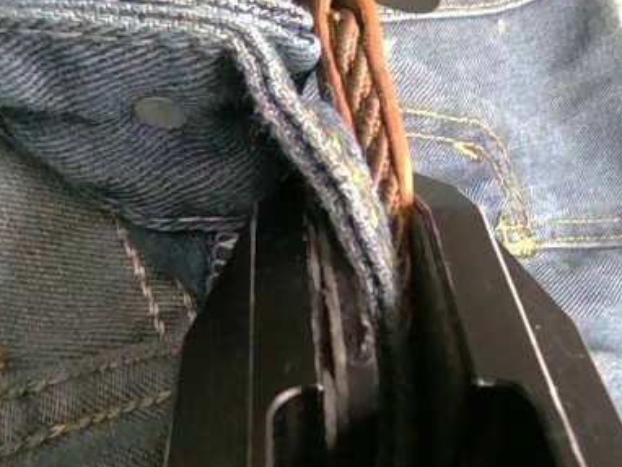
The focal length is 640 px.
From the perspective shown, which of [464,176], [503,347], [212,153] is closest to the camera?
[503,347]

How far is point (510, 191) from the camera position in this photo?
191 millimetres

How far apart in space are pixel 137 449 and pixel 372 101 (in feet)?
0.216

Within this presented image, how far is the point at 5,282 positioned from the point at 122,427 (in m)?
0.029

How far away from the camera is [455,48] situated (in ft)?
0.658

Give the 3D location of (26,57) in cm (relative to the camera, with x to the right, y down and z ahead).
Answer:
(-3.1, -1.9, 6.9)

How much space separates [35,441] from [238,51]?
0.066 metres

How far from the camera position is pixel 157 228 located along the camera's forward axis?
4.27 inches

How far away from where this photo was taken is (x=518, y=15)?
0.736 feet

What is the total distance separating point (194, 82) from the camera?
0.242 feet

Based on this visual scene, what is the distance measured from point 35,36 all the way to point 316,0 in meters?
0.035

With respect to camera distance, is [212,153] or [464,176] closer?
[212,153]

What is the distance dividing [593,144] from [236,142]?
18.0cm

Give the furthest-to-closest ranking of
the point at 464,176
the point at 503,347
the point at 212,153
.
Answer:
the point at 464,176
the point at 212,153
the point at 503,347

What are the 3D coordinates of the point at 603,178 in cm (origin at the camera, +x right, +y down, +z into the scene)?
(10.1, -1.9, 22.2)

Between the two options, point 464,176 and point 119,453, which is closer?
point 119,453

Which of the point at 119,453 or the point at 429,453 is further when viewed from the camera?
the point at 119,453

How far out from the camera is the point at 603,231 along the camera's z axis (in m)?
0.213

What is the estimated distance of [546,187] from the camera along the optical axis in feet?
0.668

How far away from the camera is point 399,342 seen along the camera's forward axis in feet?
0.221

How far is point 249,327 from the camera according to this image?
6.1 cm

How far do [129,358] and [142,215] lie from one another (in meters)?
0.024

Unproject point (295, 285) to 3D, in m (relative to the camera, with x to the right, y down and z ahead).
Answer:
(-0.002, 0.005, 0.064)
